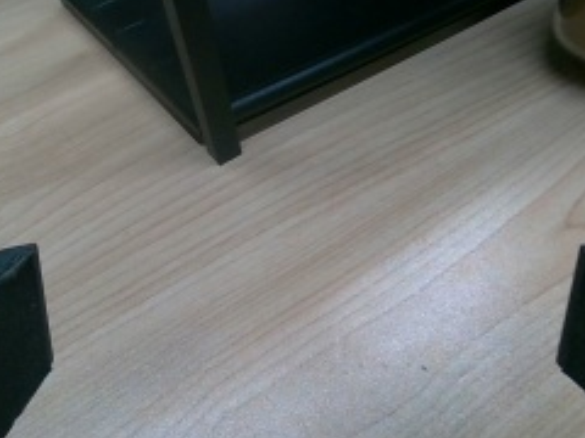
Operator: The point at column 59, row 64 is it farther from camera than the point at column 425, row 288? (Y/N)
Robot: Y.
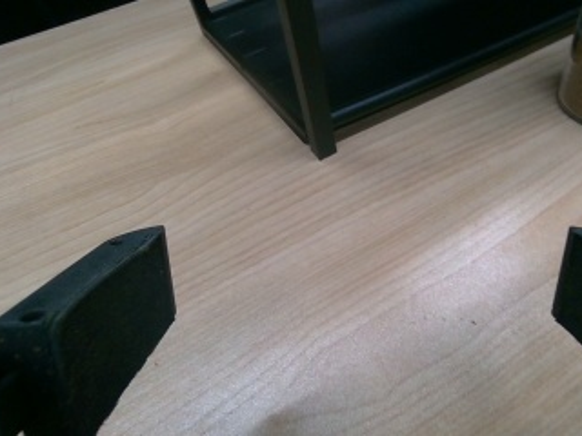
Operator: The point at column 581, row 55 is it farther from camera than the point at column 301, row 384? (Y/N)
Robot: Y.
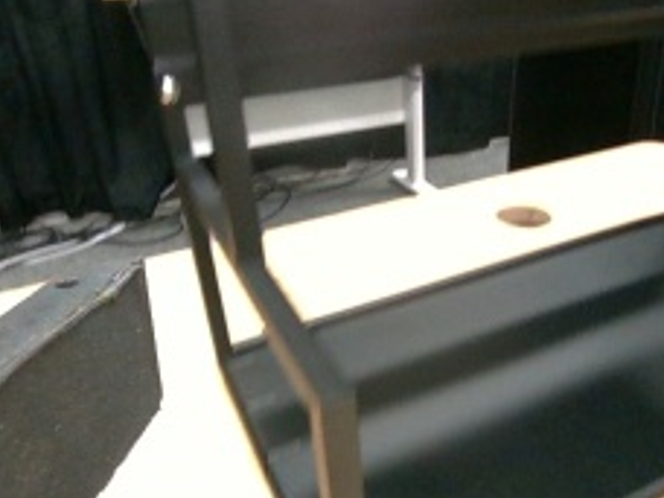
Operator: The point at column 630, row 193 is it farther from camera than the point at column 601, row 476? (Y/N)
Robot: Y.
